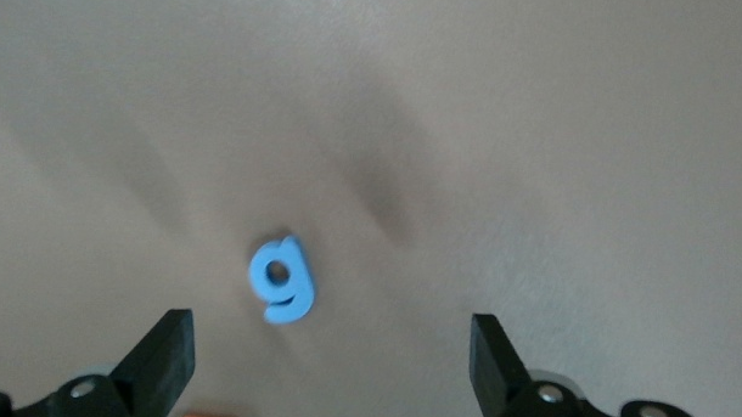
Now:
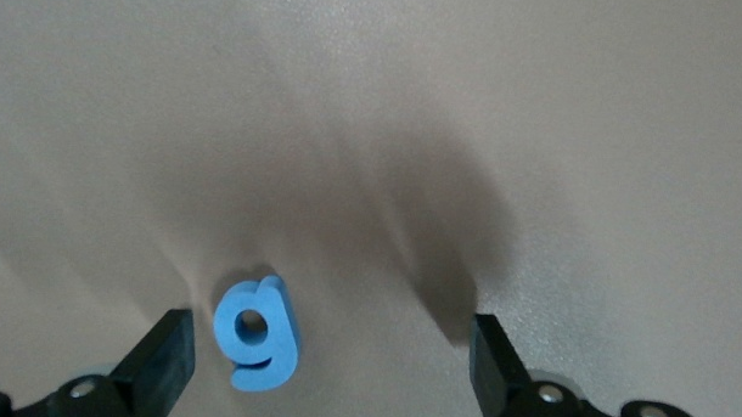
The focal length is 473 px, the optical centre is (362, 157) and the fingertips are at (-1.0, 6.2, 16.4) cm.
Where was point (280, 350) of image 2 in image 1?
[300, 291]
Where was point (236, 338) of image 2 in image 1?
[266, 283]
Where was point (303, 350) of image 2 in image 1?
[318, 291]
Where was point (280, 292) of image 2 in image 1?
[298, 247]
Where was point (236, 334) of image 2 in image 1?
[266, 280]
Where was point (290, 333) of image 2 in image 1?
[307, 278]
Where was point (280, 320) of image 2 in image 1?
[299, 268]
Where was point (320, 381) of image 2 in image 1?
[331, 315]
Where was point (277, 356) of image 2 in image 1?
[298, 296]
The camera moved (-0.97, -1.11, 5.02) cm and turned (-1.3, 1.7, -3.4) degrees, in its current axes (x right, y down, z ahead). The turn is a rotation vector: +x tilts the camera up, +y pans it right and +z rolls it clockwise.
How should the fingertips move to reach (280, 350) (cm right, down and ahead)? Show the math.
Same point in image 1: (300, 291)
Lens distortion: small
Corrected for the turn = (300, 291) rotated by (1.3, -1.7, 3.4) degrees = (279, 276)
Disparity in y = 276 − 350 = -74 px
Pixels from centre = 276 − 157 = 119 px
Depth = (focal length × move down − pixels from centre × move ahead) / disparity = (473 × (-1.11) − 119 × 5.02) / (-74) = (-525.03 − 597.38) / (-74) = -1122.41 / (-74) = 15.2 cm
Right of the camera = (x − centre x) × depth / focal length = (280 − 362) × 15.2 / 473 = -2.6 cm
Down from the camera = (y − centre y) × depth / focal length = (350 − 157) × 15.2 / 473 = 6.2 cm
Offset = (right, down, depth) − fingertips = (-2.6, 6.2, 15.2) − (-1.0, 6.2, 16.4) = (-1.6, 0.0, -1.2) cm
Would the fingertips close on that exact spot? yes
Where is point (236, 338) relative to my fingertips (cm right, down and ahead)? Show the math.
Same point in image 1: (266, 283)
Lens distortion: small
Corrected for the turn = (266, 283) rotated by (1.3, -1.7, 3.4) degrees = (245, 266)
Disparity in y = 266 − 338 = -72 px
Pixels from centre = 266 − 157 = 109 px
Depth = (focal length × move down − pixels from centre × move ahead) / disparity = (473 × (-1.11) − 109 × 5.02) / (-72) = (-525.03 − 547.18) / (-72) = -1072.21 / (-72) = 14.9 cm
Right of the camera = (x − centre x) × depth / focal length = (236 − 362) × 14.9 / 473 = -4.0 cm
Down from the camera = (y − centre y) × depth / focal length = (338 − 157) × 14.9 / 473 = 5.7 cm
Offset = (right, down, depth) − fingertips = (-4.0, 5.7, 14.9) − (-1.0, 6.2, 16.4) = (-3.0, -0.5, -1.5) cm
Would the fingertips close on that exact spot? maybe
